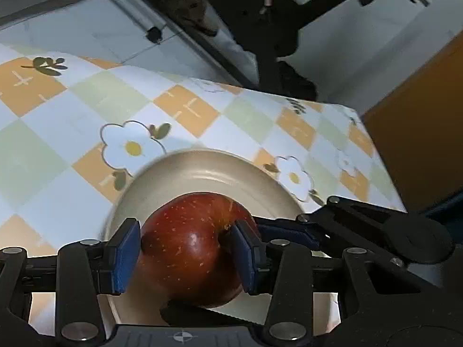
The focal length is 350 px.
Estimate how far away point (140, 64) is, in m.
1.098
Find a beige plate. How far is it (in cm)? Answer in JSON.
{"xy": [179, 173], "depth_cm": 26.7}
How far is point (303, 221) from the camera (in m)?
0.194
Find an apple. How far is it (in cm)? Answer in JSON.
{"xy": [186, 260], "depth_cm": 14.3}
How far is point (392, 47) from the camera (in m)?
1.125
